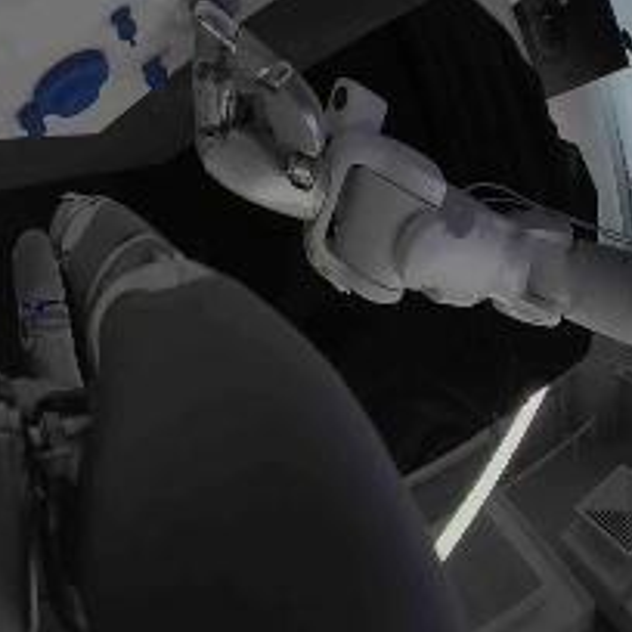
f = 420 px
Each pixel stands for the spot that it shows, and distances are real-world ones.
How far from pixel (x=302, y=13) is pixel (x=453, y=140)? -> approximately 1.02 m
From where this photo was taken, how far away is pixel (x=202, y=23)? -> approximately 0.28 m
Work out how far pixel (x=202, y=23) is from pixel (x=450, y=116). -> approximately 1.23 m
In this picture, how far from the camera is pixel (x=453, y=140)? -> approximately 1.35 m
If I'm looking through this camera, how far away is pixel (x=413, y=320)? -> approximately 1.28 m
